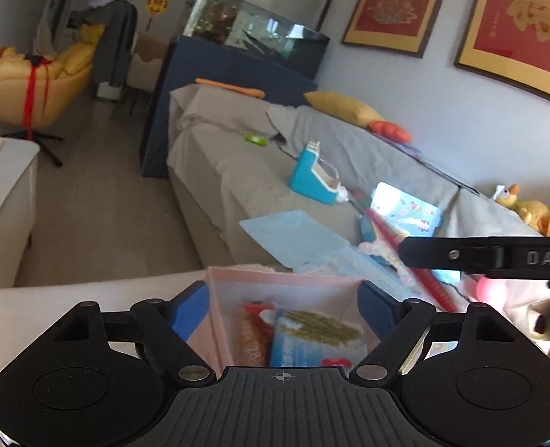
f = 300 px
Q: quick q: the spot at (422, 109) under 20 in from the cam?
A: No.
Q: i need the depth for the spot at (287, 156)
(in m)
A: About 1.452 m.
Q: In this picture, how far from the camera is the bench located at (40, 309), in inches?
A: About 8.4 in.
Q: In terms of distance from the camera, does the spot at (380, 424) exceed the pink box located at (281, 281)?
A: No.
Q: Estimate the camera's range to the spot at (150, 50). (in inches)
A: About 89.5 in.
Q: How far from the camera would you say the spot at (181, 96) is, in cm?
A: About 153.8 cm.
